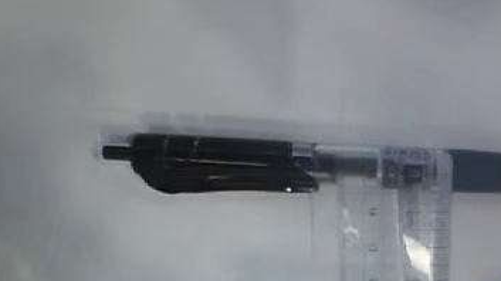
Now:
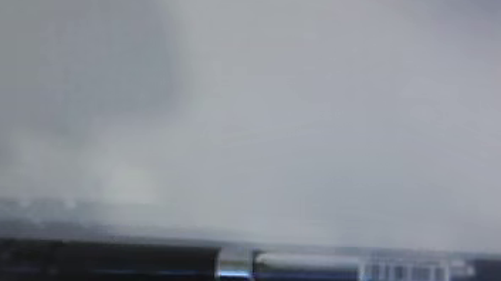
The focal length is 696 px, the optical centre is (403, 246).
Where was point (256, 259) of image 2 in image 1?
[314, 148]
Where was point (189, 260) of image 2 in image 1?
[273, 146]
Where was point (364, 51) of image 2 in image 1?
[381, 21]
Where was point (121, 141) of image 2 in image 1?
[234, 75]
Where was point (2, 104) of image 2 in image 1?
[165, 52]
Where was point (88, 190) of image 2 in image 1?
[213, 106]
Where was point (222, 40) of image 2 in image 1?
[297, 14]
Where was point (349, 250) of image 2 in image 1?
[371, 146]
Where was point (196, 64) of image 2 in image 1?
[281, 29]
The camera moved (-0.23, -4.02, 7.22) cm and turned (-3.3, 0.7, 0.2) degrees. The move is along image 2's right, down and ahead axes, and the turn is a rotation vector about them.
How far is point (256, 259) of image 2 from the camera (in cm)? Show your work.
Match in image 1: (314, 148)
Lens distortion: small
With the camera's turn undone = (314, 148) rotated by (3.3, -0.7, -0.2) degrees = (304, 107)
Disparity in y = 107 − 259 = -152 px
Pixels from centre = 107 − 246 = -139 px
Depth = (focal length × move down − pixels from centre × move ahead) / disparity = (696 × (-4.02) − (-139) × 7.22) / (-152) = (-2797.92 − (-1003.58)) / (-152) = -1794.34 / (-152) = 11.8 cm
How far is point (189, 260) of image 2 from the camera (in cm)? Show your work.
Match in image 1: (273, 146)
Lens distortion: small
With the camera's turn undone = (273, 146) rotated by (3.3, -0.7, -0.2) degrees = (262, 105)
Disparity in y = 105 − 260 = -155 px
Pixels from centre = 105 − 246 = -141 px
Depth = (focal length × move down − pixels from centre × move ahead) / disparity = (696 × (-4.02) − (-141) × 7.22) / (-155) = (-2797.92 − (-1018.02)) / (-155) = -1779.9 / (-155) = 11.5 cm
